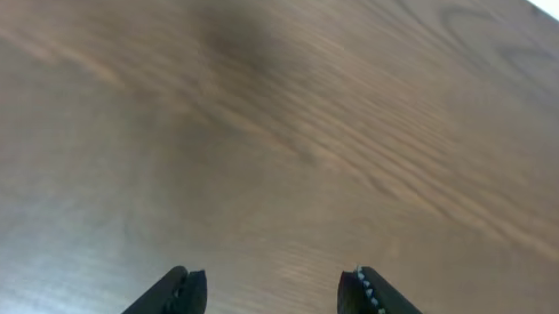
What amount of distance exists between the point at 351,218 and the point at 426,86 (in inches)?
7.28

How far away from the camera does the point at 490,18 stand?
0.491m

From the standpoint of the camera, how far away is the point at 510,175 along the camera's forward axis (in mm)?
458

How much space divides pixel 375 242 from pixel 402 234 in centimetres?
3.5

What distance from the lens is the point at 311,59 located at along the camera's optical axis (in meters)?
0.379

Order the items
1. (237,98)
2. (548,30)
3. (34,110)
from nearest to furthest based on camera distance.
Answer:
(34,110), (237,98), (548,30)

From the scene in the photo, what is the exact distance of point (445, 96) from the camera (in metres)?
0.438

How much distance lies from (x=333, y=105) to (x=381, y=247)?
0.151m

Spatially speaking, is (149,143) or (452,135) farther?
(452,135)

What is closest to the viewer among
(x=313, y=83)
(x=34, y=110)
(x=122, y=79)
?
(x=34, y=110)

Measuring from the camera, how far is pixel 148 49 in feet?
1.050

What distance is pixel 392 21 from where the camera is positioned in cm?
42.7

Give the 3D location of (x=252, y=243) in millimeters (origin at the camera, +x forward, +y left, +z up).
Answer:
(327, 24, -76)

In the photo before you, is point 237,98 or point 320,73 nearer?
point 237,98

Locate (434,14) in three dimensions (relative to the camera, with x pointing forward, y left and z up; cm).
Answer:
(45.5, -19.0, 17.5)

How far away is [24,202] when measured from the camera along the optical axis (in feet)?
0.884

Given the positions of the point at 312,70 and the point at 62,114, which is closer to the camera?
the point at 62,114

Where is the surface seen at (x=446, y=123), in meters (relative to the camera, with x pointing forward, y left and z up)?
(0.433, -0.193, 0.038)

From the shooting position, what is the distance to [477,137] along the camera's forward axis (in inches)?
17.61

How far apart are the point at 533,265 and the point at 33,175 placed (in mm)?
533

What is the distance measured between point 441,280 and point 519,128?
0.755 feet

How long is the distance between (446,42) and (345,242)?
27.8 cm

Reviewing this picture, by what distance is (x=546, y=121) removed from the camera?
19.69 inches
